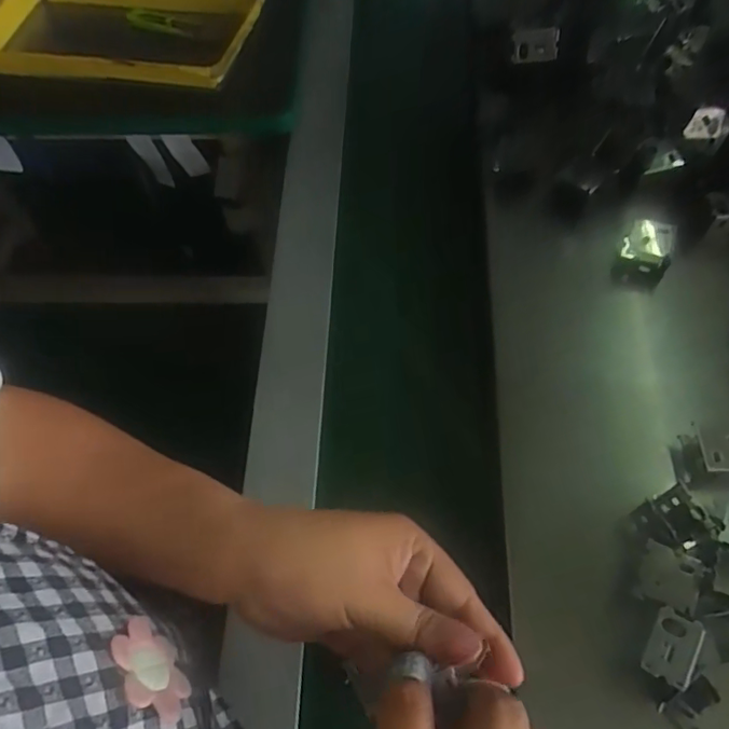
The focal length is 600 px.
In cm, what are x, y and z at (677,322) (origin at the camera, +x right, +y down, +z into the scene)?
(21.0, -2.8, 40.4)

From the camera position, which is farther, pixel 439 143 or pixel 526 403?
pixel 439 143

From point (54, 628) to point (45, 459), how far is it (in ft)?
0.36

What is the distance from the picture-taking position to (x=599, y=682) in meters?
0.33

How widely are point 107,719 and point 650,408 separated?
1.119ft

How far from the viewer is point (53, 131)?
565 millimetres

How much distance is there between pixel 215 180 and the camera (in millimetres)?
620

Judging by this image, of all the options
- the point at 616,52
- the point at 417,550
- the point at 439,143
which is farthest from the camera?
the point at 439,143

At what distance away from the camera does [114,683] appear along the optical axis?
217 mm

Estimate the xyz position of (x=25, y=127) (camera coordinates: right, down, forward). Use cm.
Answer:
(-31.2, -21.7, 55.4)

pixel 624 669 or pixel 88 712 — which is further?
pixel 624 669

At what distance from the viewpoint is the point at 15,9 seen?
0.57 meters

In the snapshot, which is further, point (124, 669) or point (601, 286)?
point (601, 286)

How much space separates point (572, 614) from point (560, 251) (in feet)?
0.78

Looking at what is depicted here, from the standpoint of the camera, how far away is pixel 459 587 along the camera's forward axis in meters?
0.27

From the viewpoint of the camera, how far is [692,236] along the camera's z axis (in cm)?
41.1

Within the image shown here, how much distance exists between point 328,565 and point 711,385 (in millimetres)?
287

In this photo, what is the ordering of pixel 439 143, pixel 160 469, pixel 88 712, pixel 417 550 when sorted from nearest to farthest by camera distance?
pixel 88 712 < pixel 417 550 < pixel 160 469 < pixel 439 143

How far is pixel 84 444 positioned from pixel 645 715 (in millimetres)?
324

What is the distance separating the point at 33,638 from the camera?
0.670ft

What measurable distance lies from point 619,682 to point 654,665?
4.3cm

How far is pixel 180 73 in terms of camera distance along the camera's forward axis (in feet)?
1.63

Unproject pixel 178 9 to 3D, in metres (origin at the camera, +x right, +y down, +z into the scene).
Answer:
(-0.176, -0.336, 0.570)
